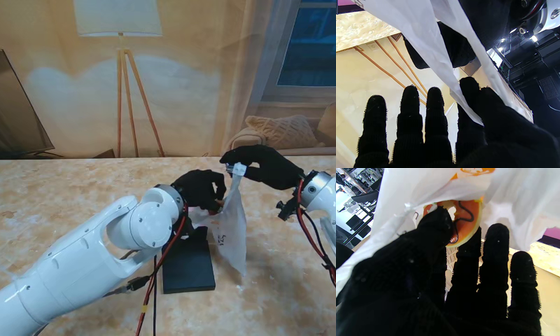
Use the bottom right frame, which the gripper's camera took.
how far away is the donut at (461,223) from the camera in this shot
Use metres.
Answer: 0.102 m.
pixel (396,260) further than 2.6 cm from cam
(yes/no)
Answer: Yes.
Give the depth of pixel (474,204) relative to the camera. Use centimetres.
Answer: 10.1 cm.
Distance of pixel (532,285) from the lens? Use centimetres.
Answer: 10.6 cm.
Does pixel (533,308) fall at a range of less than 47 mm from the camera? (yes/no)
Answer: No.
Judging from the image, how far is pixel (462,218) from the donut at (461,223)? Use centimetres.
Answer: 0.3 cm.
